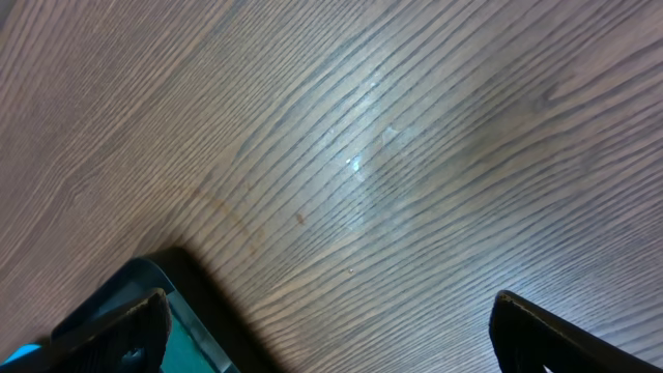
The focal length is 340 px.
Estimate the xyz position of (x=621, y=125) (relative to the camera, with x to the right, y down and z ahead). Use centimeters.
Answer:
(19.0, -3.8, 21.6)

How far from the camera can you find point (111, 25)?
30.0 centimetres

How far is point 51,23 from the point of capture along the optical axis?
316 mm

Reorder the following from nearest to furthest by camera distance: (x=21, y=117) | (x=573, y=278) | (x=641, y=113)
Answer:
(x=641, y=113) → (x=573, y=278) → (x=21, y=117)

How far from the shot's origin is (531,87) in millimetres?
225

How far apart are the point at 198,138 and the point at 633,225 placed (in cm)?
33.8

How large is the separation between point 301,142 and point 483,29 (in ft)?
0.502

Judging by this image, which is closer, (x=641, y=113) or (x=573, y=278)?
(x=641, y=113)

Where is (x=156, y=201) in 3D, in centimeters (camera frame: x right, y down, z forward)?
(-16.7, 1.6, 32.6)

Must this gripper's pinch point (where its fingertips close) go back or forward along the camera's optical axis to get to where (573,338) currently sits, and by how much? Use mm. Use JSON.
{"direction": "back", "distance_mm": 29}

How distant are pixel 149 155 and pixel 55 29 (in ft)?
0.493

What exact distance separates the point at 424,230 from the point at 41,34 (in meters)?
0.400

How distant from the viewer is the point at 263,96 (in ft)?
0.906

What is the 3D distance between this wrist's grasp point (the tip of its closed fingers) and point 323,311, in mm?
221

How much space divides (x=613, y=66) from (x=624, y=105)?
25 mm

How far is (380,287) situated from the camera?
0.282m

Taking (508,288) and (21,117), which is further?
(21,117)

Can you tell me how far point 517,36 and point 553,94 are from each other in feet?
0.150

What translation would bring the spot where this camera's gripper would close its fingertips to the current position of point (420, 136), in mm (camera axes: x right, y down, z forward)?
(68, -71, 155)

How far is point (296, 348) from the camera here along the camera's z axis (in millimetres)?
316

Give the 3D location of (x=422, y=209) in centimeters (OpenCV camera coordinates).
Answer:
(7.3, 1.9, 26.1)

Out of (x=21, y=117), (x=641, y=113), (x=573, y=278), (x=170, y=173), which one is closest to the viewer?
(x=641, y=113)

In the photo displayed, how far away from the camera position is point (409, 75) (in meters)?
0.244

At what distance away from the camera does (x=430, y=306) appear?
27.4 centimetres

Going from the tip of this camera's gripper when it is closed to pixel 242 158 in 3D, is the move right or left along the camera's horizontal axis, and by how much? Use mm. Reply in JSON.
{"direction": "left", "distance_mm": 74}

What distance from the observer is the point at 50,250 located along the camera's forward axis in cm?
37.8
